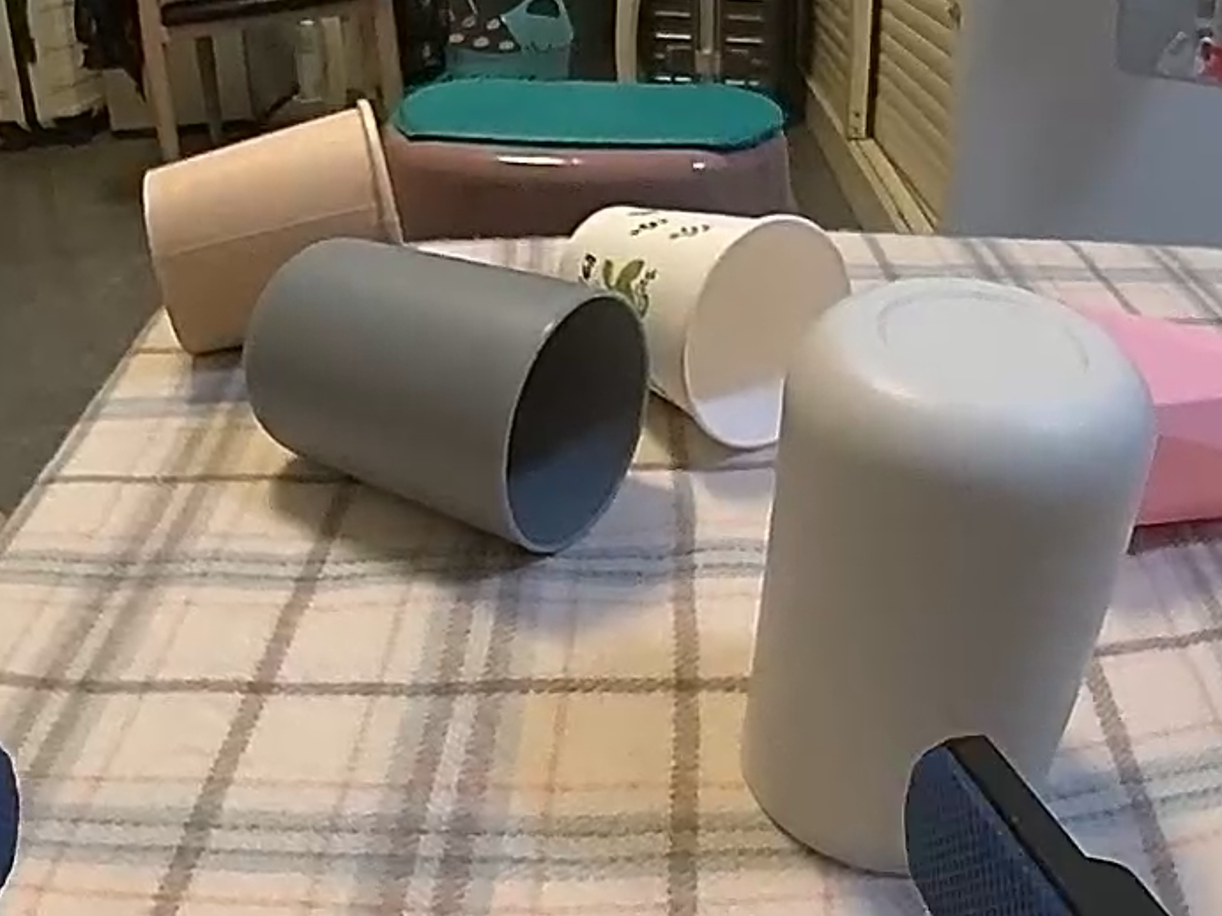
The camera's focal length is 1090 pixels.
After rotating the image a quarter turn to the right, would the grey cup located at (474, 391) sit above or below the white paper cup located at (729, 296)?
above

To shift the view from the beige cup located at (229, 214) toward the grey cup located at (474, 391), should the camera pan right or left?
right

A curtain drawn across the picture starting from the right side would cover which first, the white paper cup located at (729, 296) or the beige cup located at (229, 214)?
the white paper cup

Reading the photo row by row from the top, which of the beige cup located at (229, 214) or the grey cup located at (474, 391) would you reach first?
the beige cup

If the image is revealed gradually from the bottom up, which of the beige cup located at (229, 214) or the grey cup located at (474, 391) appears last?
the beige cup

